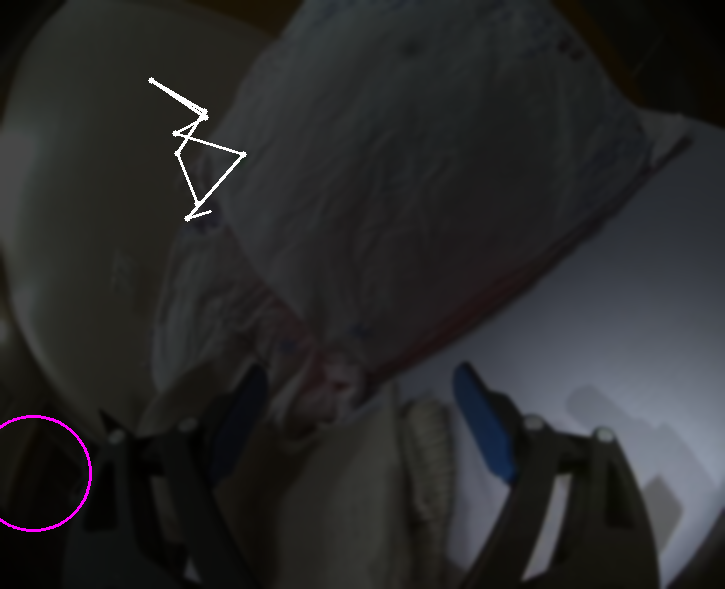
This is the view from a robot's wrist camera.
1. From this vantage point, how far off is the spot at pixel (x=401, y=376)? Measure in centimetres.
28.7
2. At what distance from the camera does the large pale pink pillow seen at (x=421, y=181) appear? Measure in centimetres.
17.3
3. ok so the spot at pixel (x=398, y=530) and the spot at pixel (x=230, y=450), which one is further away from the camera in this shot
spot at pixel (x=398, y=530)
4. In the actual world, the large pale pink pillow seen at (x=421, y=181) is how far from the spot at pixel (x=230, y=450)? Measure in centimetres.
18.2
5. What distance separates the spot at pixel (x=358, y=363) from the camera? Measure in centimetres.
29.6
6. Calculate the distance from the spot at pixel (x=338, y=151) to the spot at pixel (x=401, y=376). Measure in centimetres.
22.4
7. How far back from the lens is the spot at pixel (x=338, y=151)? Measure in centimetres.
17.5
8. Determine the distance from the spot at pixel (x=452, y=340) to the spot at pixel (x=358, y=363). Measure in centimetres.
10.3
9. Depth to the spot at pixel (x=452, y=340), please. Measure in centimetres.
25.9
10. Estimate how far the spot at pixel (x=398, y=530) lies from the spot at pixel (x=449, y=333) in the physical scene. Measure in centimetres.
17.9
